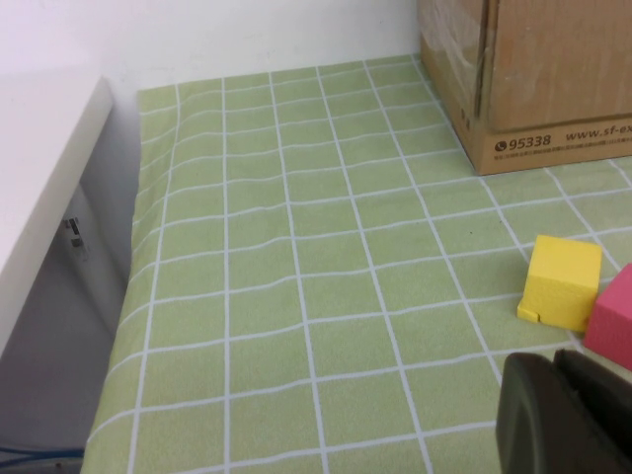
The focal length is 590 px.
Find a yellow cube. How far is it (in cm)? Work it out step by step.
Location: (562, 282)
Endpoints: (552, 325), (571, 240)
Span in the image = sqrt((571 - 552)^2 + (325 - 240)^2) = 87 px
Physical span: about 5.1 cm
Depth = focal length * physical span / span in the image = 590 * 5.1 / 87 = 34.6 cm
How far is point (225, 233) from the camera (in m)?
0.444
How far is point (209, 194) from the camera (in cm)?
48.5
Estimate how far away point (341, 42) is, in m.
0.616
